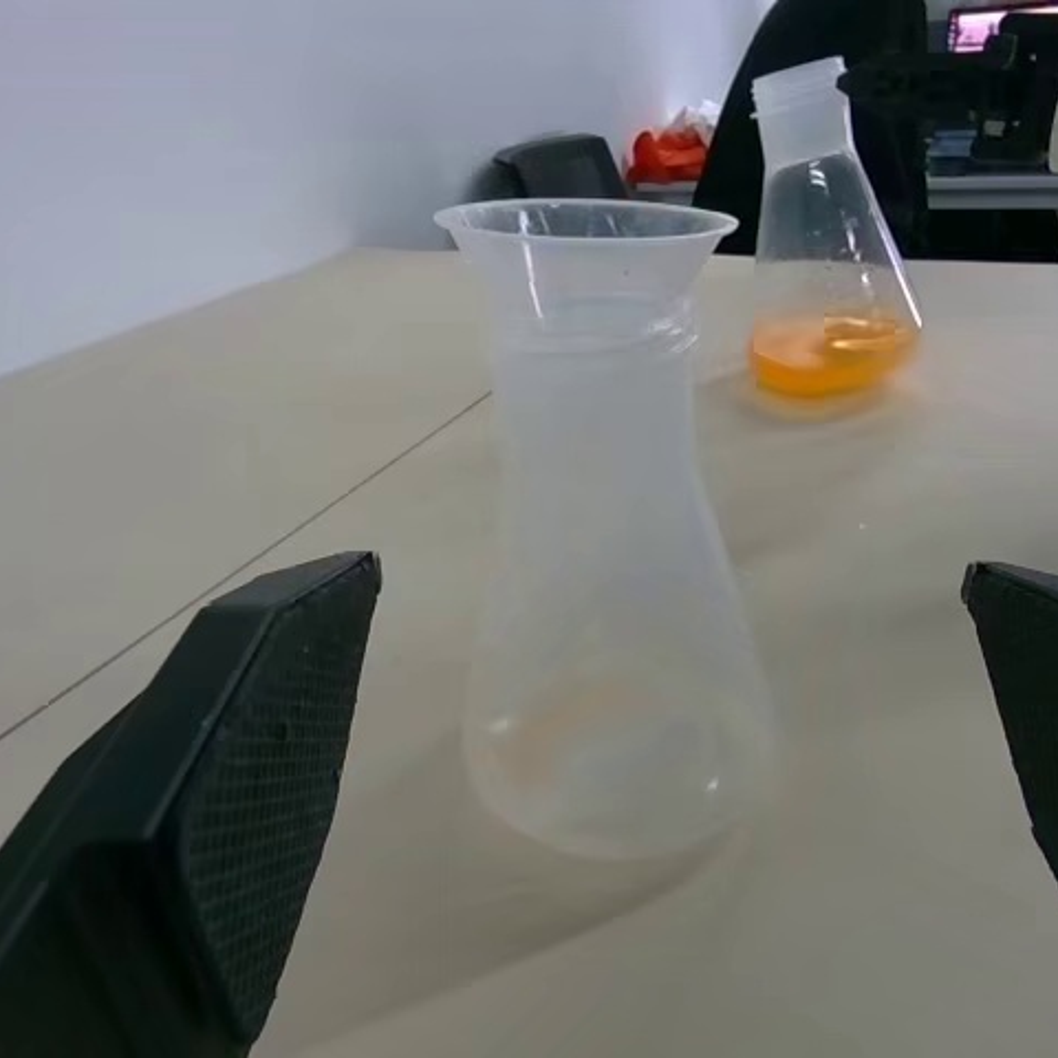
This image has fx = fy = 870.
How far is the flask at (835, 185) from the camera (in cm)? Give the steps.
Actual span ≈ 15.7 cm
Edge pixels: (835, 58), (835, 393)
Apparent span = 393 - 58 = 335 px
Distance from the camera = focal length · actual span / apparent span = 870 · 15.7 / 335 = 40.8 cm
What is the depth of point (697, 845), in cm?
21.8
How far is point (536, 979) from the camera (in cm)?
18.8
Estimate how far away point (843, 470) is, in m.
0.400
